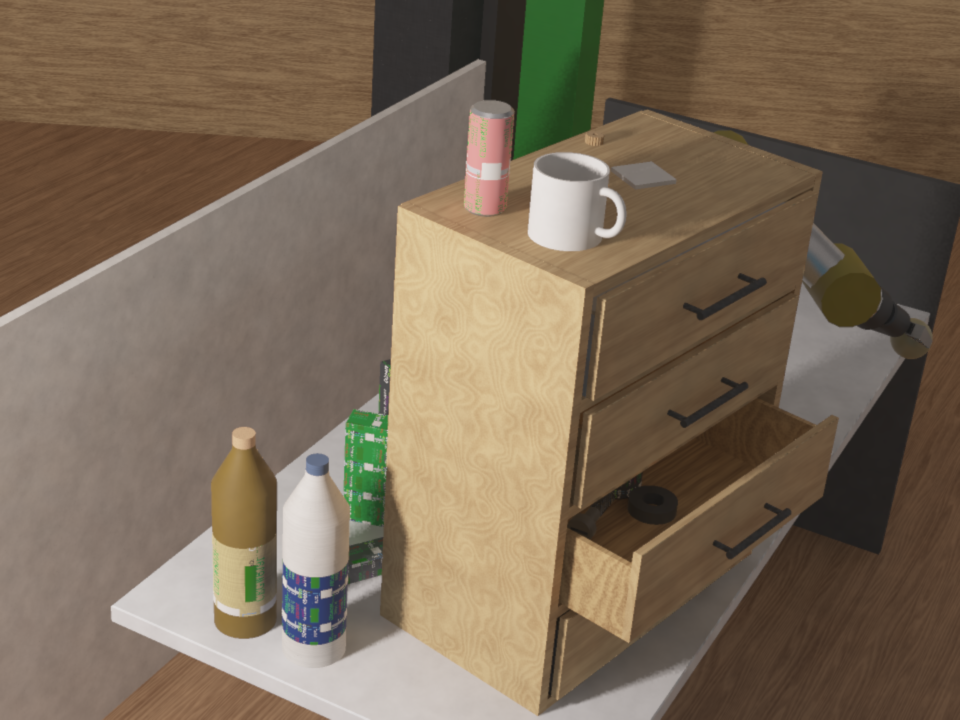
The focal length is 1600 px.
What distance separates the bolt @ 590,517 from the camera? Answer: 2.17m.
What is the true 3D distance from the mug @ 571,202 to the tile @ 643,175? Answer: 0.26m.
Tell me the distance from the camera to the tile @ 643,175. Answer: 2.09m.
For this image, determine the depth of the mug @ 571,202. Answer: 1.86m.
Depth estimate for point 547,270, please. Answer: 1.84m.
